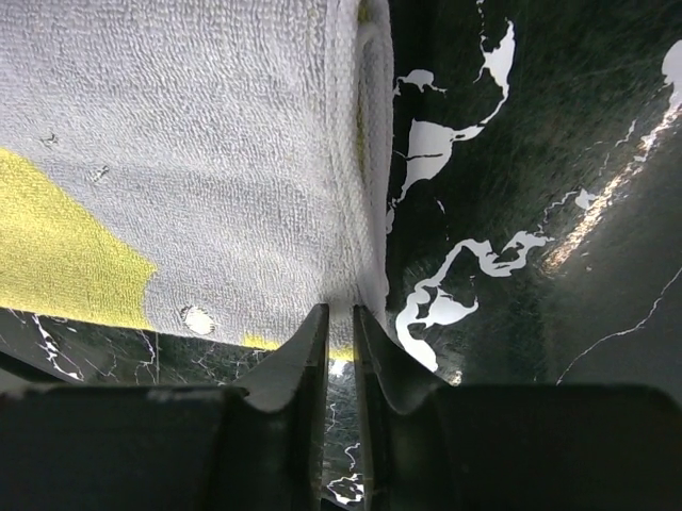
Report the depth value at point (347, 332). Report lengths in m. Looks like 0.152 metres.
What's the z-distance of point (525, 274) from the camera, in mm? Point (525, 274) sits about 135 millimetres away.
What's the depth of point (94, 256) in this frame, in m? 0.168 metres or so.
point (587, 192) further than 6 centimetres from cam Yes
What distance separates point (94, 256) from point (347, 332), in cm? They're about 10.8 centimetres apart.
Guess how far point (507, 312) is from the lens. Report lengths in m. About 0.146 metres.
